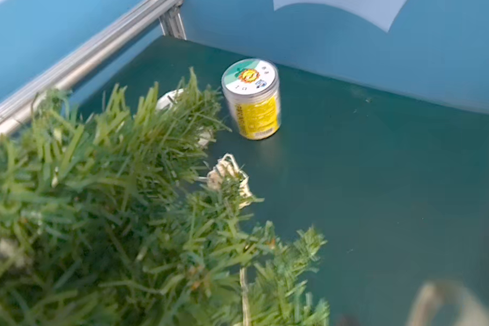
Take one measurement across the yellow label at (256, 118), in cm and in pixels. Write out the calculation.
Real size ≈ 6.2 cm
Opposite edges: (237, 124), (278, 113)
Apparent size = √((278 − 237)² + (124 − 113)²) = 42 px
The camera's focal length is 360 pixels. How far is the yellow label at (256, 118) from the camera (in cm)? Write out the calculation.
Depth = focal length × real size ÷ apparent size = 360 × 6.2 ÷ 42 = 53.1 cm
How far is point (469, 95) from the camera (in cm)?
58.7
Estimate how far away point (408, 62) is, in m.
0.600
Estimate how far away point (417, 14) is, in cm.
54.5
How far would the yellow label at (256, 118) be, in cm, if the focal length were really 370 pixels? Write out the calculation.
Depth = focal length × real size ÷ apparent size = 370 × 6.2 ÷ 42 = 54.6 cm
